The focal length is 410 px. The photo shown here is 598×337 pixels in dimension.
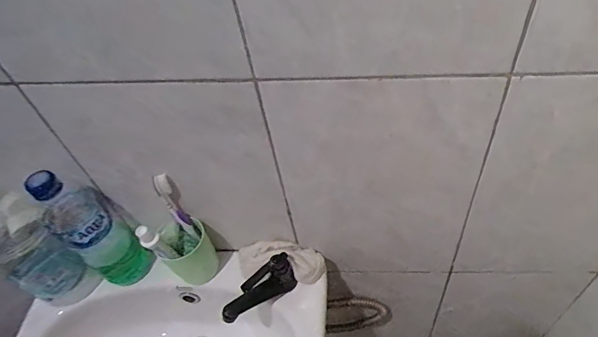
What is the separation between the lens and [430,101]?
412 millimetres

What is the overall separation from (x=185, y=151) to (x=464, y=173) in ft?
1.124

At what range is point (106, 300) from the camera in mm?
682

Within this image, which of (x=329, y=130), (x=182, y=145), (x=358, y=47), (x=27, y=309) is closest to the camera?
(x=358, y=47)

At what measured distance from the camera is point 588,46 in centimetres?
34.4

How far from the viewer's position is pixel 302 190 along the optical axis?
1.781ft

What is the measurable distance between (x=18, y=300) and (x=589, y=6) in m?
0.786

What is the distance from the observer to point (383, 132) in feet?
1.491

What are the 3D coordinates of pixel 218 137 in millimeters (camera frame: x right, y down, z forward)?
(-95, -37, 517)

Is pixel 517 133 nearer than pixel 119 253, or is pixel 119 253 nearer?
pixel 517 133

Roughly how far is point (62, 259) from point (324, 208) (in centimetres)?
37.8

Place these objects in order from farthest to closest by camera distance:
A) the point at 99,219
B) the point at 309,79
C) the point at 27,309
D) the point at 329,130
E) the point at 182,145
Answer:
1. the point at 27,309
2. the point at 99,219
3. the point at 182,145
4. the point at 329,130
5. the point at 309,79

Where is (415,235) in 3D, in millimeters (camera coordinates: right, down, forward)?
(176, 100, 600)

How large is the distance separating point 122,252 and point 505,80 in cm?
56.3

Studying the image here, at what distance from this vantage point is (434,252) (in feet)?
2.070

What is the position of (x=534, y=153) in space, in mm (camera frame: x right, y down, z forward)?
(270, -17, 444)

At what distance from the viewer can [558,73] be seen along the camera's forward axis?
36.6 cm

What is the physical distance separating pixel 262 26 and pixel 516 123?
0.278 metres

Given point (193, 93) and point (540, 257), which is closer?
point (193, 93)

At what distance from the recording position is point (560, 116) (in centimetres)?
40.3

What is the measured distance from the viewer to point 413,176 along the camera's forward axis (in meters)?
0.503

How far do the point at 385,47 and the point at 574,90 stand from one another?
194 mm

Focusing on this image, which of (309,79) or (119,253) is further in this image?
(119,253)
